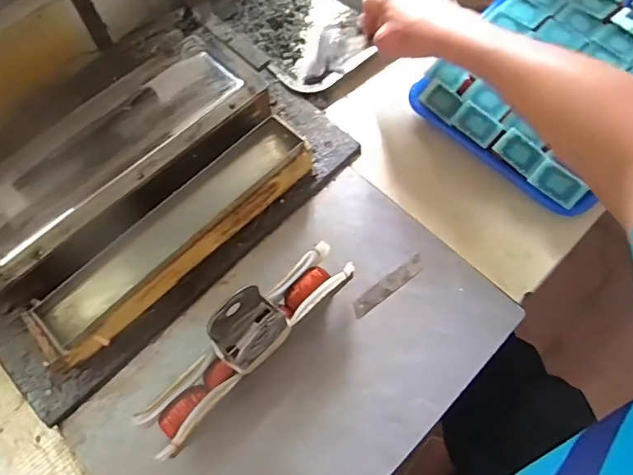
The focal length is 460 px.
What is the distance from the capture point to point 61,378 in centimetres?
45.5

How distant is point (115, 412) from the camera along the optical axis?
1.493 ft

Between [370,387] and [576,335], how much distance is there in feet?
2.94

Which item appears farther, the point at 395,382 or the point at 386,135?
the point at 386,135

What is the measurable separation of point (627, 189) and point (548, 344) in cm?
95.0

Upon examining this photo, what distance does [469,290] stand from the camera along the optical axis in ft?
1.67

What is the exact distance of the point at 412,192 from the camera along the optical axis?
0.56 metres

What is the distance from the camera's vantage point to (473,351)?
19.04 inches

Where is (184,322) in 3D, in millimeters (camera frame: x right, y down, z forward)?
(-138, 89, 481)

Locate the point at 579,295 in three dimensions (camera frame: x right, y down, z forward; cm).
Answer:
(59.9, 13.3, 108.9)

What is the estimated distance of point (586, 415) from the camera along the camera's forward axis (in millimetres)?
605

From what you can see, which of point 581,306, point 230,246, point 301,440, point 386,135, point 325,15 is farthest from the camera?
point 581,306

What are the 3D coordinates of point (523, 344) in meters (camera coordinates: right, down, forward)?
(0.289, 0.150, 0.664)

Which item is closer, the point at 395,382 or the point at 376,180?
the point at 395,382

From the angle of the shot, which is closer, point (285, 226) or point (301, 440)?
point (301, 440)

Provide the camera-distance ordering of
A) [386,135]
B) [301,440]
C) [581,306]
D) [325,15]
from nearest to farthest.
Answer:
[301,440] < [386,135] < [325,15] < [581,306]

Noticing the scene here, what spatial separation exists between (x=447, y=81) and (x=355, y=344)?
311 millimetres

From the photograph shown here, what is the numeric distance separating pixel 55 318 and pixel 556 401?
0.60 metres

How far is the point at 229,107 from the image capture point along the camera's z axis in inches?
19.22

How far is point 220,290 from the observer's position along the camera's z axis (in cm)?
49.3

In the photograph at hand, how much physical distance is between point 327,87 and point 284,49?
0.278 ft

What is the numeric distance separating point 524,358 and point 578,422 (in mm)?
94

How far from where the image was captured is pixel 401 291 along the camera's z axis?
0.51m
